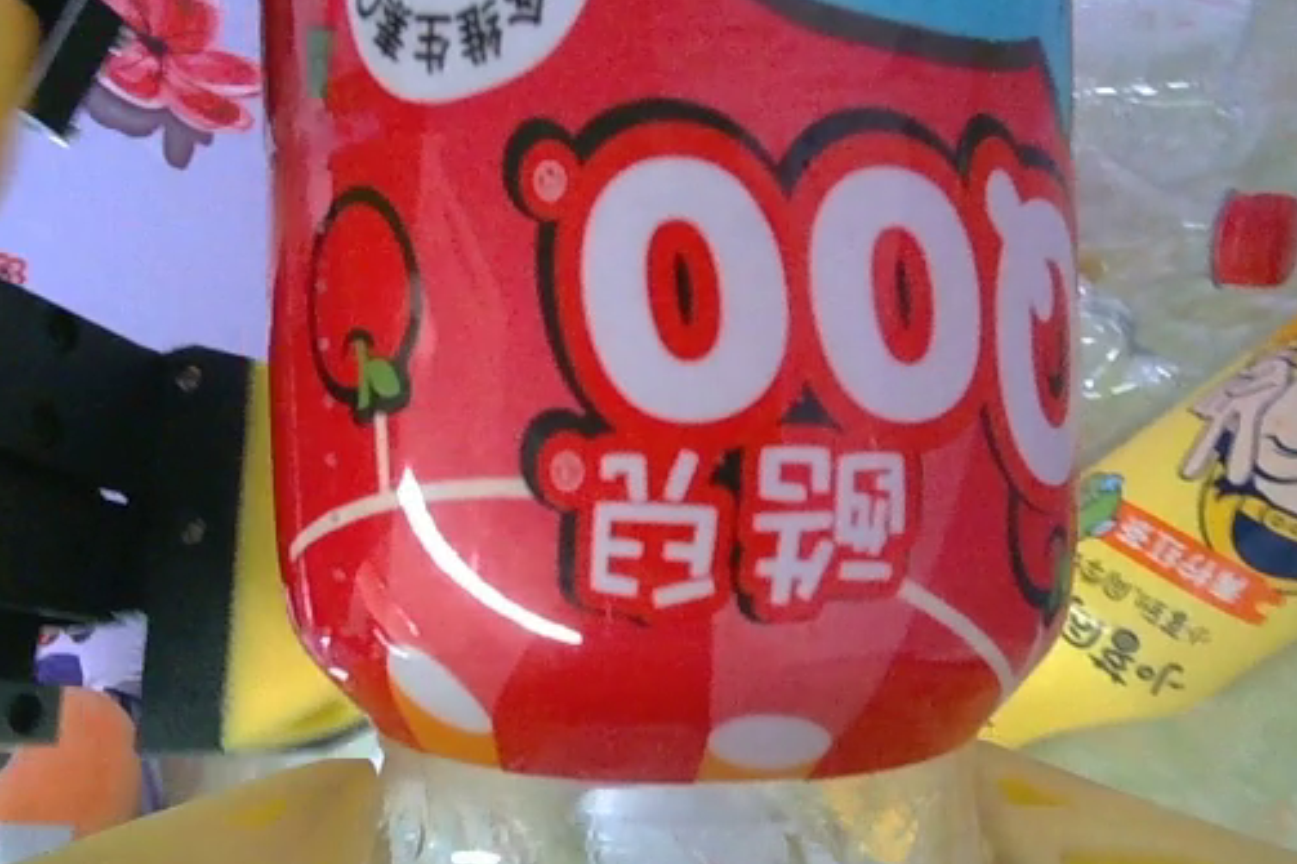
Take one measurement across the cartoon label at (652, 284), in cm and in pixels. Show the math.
Real size ≈ 5.9 cm
Endpoints: (277, 284), (1073, 284)
Size in the image = 1073 - 277 = 796 px
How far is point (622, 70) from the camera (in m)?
0.062
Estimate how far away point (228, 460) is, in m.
0.149
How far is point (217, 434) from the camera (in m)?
0.152
